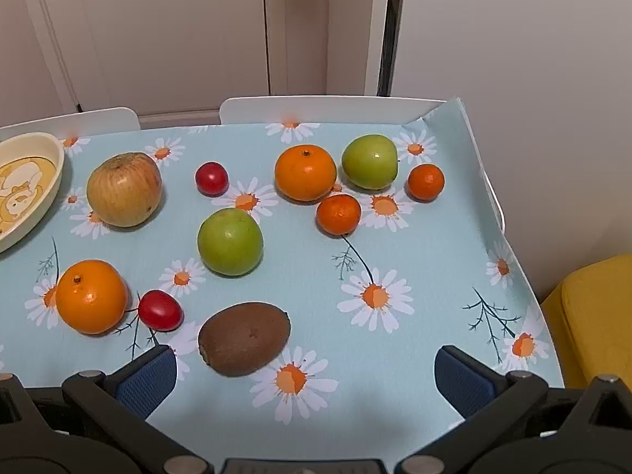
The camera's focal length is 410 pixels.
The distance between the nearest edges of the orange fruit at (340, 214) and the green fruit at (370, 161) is 3.5cm.
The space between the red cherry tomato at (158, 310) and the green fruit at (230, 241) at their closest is 3.9cm.
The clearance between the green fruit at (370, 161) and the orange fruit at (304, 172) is 1.3cm.
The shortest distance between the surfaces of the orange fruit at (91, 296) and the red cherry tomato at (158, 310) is 1.1cm.
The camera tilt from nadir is 38 degrees.
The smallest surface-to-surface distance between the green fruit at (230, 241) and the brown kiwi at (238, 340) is 4.1cm.
